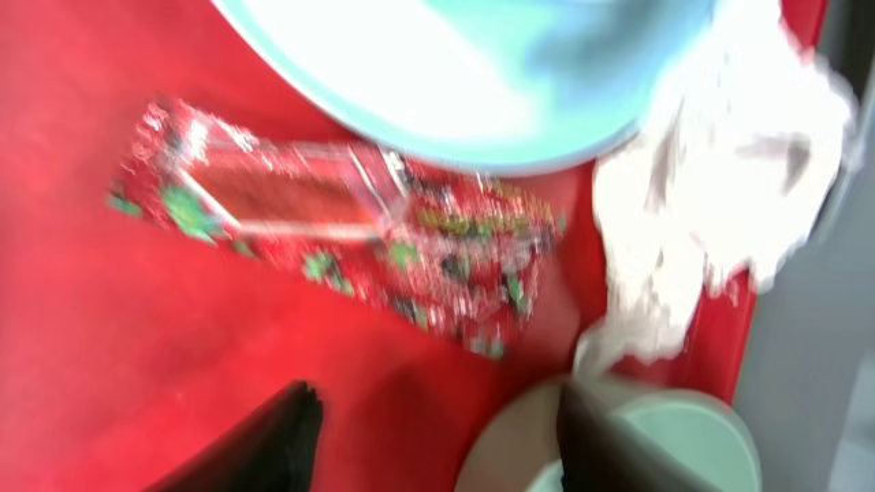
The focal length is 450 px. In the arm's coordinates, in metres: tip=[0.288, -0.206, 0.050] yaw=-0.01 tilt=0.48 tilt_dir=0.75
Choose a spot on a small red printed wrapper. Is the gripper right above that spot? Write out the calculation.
Small red printed wrapper: at (414, 237)
Spot straight below the gripper: (374, 325)
Error right in the image ≈ 0.012 m
Error up in the image ≈ 0.031 m
Image right, in the arm's axes = (cos(yaw), sin(yaw)) = (cos(-0.01), sin(-0.01)) = (1.000, -0.010)
Image up, in the arm's axes = (-sin(yaw), cos(yaw)) = (0.010, 1.000)
Move = error right × image right + error up × image up = 0.012 × (1.000, -0.010) + 0.031 × (0.010, 1.000) = (0.012, 0.031) m
Goal = tip + move = (0.288, -0.206) + (0.012, 0.031) = (0.300, -0.175) m
Distance to move = √(0.012² + 0.031²) = 0.033 m
Lined up (within 0.02 m)? 0.033 ≥ 0.02, so no
